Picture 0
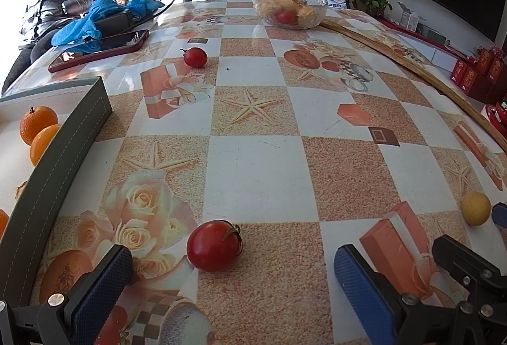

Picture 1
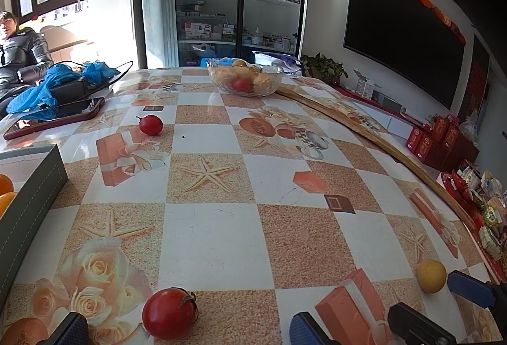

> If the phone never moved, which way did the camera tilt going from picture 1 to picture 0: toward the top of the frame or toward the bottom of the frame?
Toward the bottom of the frame
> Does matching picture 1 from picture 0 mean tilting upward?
Yes
